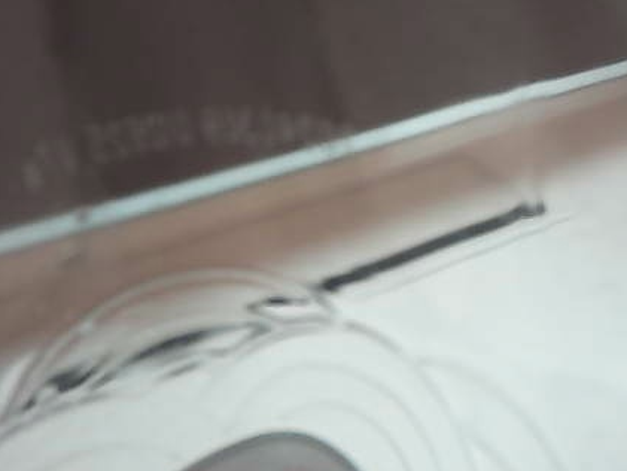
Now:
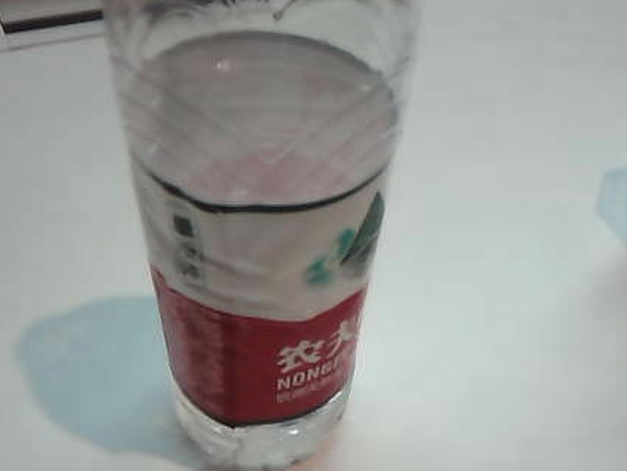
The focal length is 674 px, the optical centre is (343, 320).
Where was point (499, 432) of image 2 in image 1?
out of view
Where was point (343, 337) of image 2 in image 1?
out of view
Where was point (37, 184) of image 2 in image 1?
out of view
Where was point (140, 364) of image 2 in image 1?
out of view
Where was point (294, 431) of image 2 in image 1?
out of view
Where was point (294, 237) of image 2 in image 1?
out of view
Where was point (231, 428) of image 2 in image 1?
out of view
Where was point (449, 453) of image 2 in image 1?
out of view
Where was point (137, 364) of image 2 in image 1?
out of view
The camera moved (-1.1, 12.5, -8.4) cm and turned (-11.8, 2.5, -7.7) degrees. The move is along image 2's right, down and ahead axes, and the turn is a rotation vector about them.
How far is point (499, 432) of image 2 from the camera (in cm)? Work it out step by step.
In image 1: out of view, so can't triangulate
Estimated depth ~ 26.2 cm
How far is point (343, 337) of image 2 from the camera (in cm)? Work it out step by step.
In image 1: out of view, so can't triangulate
Estimated depth ~ 19.1 cm
